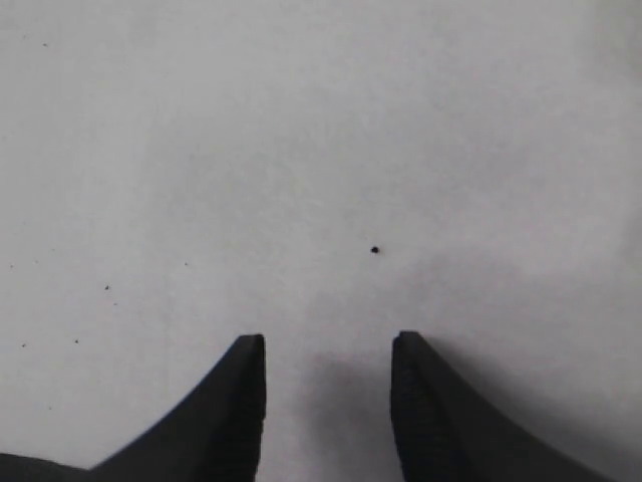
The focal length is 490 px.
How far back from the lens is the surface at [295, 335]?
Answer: 14.4 cm.
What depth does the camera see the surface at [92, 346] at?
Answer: 18.2 cm.
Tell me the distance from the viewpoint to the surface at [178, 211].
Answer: 17.0 cm.
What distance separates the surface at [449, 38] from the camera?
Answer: 13.2 cm.
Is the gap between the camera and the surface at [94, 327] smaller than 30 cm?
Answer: Yes.
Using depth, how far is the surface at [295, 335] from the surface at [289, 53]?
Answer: 8.6 cm.
